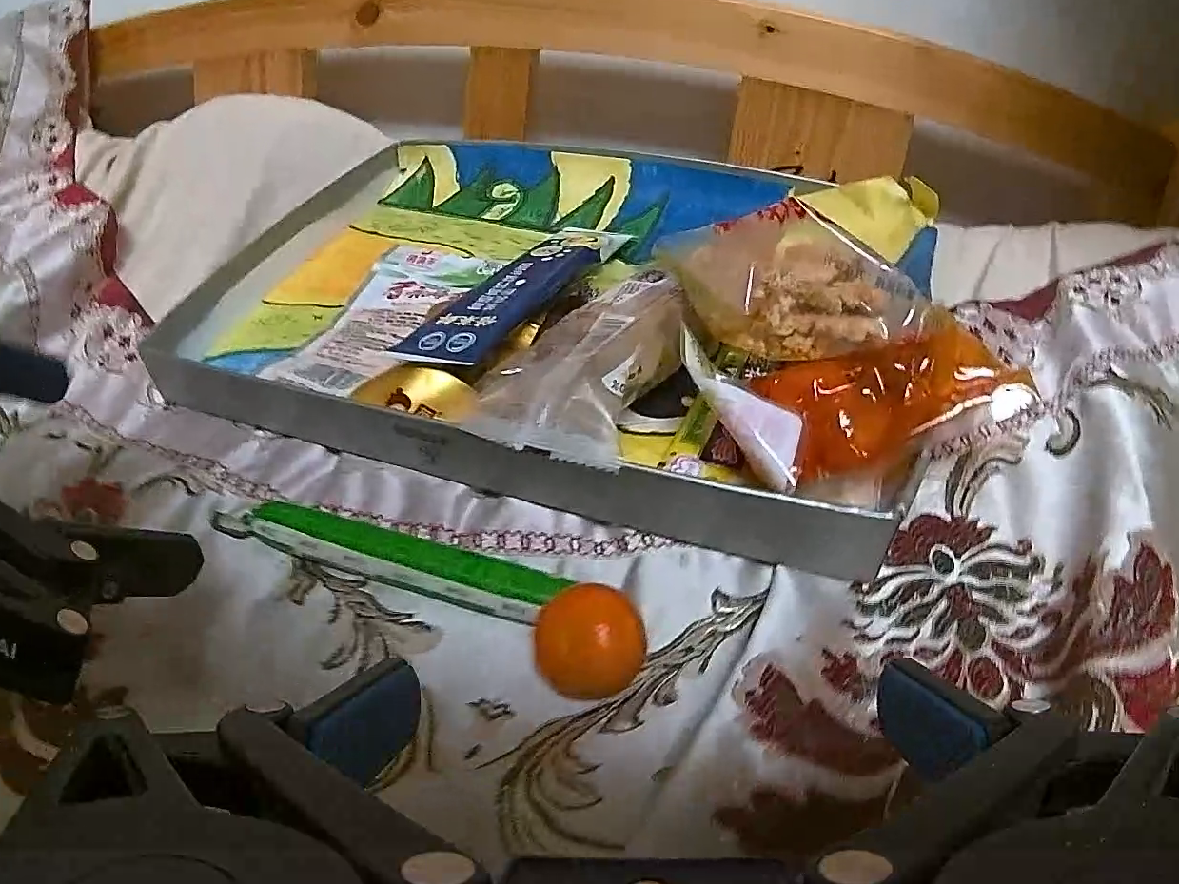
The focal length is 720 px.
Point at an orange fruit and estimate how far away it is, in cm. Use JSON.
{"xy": [590, 639], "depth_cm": 19.5}
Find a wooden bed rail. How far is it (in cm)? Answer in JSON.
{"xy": [564, 24], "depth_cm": 39.5}
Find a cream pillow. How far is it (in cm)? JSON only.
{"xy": [241, 169], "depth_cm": 39.3}
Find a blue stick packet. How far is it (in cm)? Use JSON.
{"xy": [488, 300], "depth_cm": 29.5}
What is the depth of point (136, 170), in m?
0.372
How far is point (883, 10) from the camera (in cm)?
41.3
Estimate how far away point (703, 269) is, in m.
0.259
